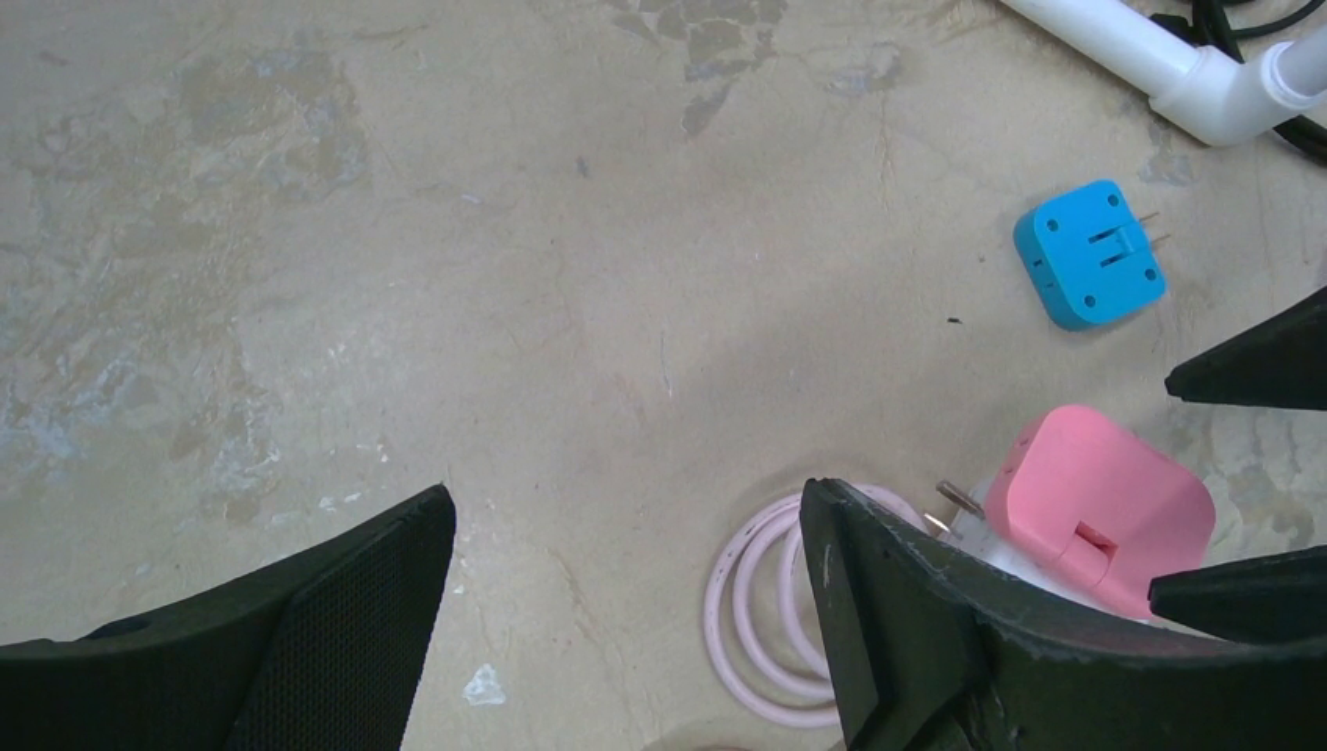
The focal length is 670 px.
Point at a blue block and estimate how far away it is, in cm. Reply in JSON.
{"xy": [1080, 238], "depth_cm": 31.7}
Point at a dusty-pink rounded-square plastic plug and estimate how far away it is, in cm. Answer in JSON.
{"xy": [1099, 504], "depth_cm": 22.4}
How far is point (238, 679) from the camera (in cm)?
7.5
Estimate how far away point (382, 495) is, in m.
0.285
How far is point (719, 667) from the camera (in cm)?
28.7
